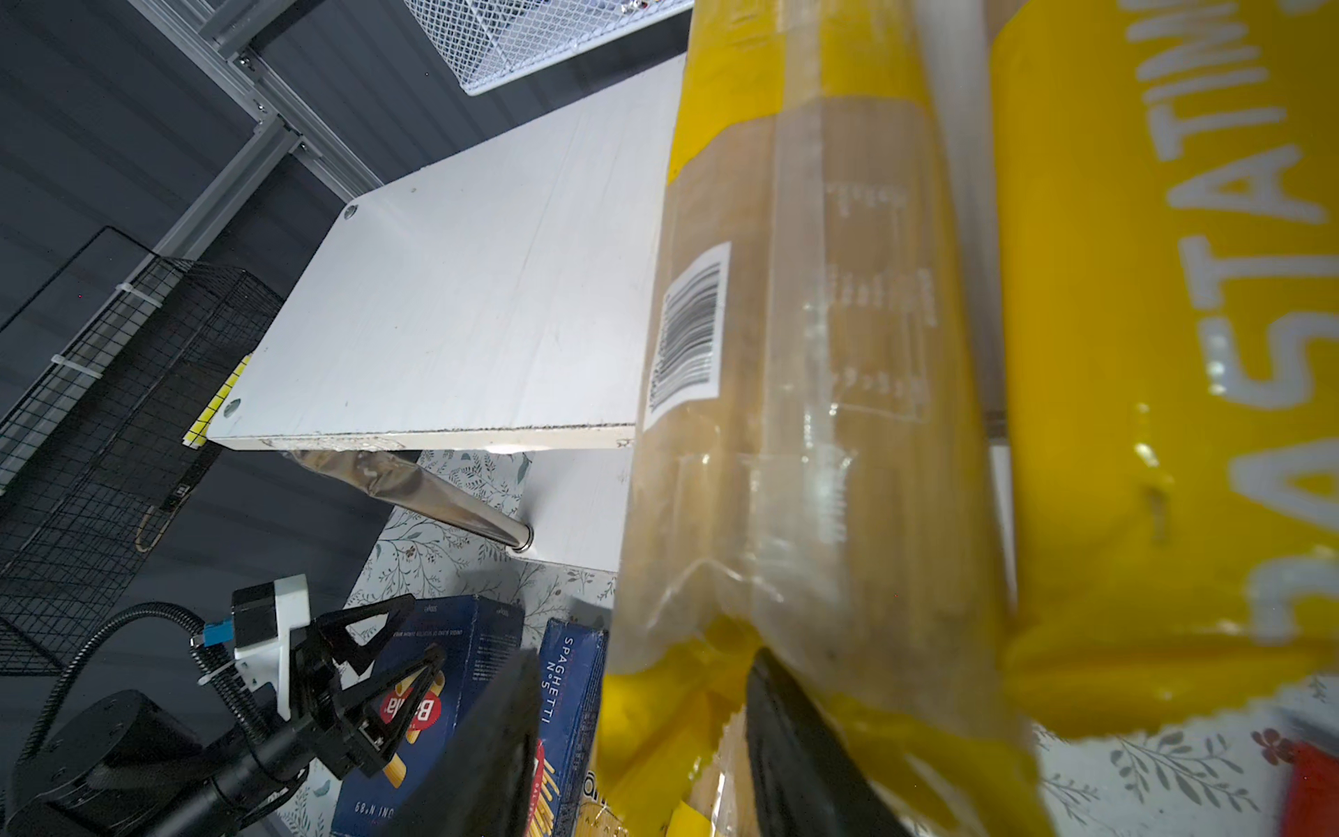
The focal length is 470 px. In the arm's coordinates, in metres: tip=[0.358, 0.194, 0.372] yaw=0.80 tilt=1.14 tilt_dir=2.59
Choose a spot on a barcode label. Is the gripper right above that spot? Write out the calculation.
Barcode label: pixel (685, 364)
Going straight down, the gripper lands at: (640, 676)
Error right in the picture ≈ 0.022 m
Error up in the picture ≈ 0.052 m
Picture right, in the arm's axes = (cos(yaw), sin(yaw)) = (cos(0.80), sin(0.80)) = (0.697, 0.717)
Picture up, in the arm's axes = (-sin(yaw), cos(yaw)) = (-0.717, 0.697)
Move = error right × picture right + error up × picture up = 0.022 × (0.697, 0.717) + 0.052 × (-0.717, 0.697) = (-0.022, 0.052) m
New position = tip + move = (0.358, 0.194) + (-0.022, 0.052) = (0.336, 0.246) m
Distance to move = √((-0.022)² + 0.052²) = 0.056 m
Lined up (within 0.02 m)? 0.056 ≥ 0.02, so no
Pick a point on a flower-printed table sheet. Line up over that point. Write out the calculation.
Flower-printed table sheet: pixel (1197, 780)
Going straight down, the gripper lands at: (640, 676)
Error right in the picture ≈ 0.192 m
Error up in the picture ≈ -0.023 m
Picture right, in the arm's axes = (cos(yaw), sin(yaw)) = (cos(0.80), sin(0.80)) = (0.697, 0.717)
Picture up, in the arm's axes = (-sin(yaw), cos(yaw)) = (-0.717, 0.697)
Move = error right × picture right + error up × picture up = 0.192 × (0.697, 0.717) + (-0.023) × (-0.717, 0.697) = (0.150, 0.122) m
New position = tip + move = (0.358, 0.194) + (0.150, 0.122) = (0.508, 0.316) m
Distance to move = √(0.150² + 0.122²) = 0.193 m
Already lined up (within 0.02 m)? 0.193 ≥ 0.02, so no
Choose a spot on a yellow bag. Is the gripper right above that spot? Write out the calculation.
Yellow bag: pixel (1169, 114)
Going straight down, the gripper lands at: (640, 676)
Error right in the picture ≈ 0.114 m
Error up in the picture ≈ 0.073 m
Picture right, in the arm's axes = (cos(yaw), sin(yaw)) = (cos(0.80), sin(0.80)) = (0.697, 0.717)
Picture up, in the arm's axes = (-sin(yaw), cos(yaw)) = (-0.717, 0.697)
Move = error right × picture right + error up × picture up = 0.114 × (0.697, 0.717) + 0.073 × (-0.717, 0.697) = (0.027, 0.133) m
New position = tip + move = (0.358, 0.194) + (0.027, 0.133) = (0.385, 0.327) m
Distance to move = √(0.027² + 0.133²) = 0.136 m
Lined up (within 0.02 m)? 0.136 ≥ 0.02, so no
